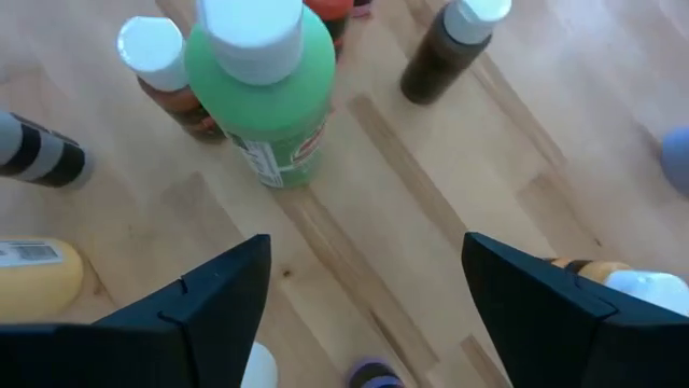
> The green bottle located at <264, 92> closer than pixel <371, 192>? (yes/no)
Yes.
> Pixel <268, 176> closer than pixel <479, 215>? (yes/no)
Yes.
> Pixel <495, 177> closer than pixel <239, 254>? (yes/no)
No.
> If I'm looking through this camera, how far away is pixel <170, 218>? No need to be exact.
Around 23 cm.
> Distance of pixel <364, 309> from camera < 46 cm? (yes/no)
Yes.
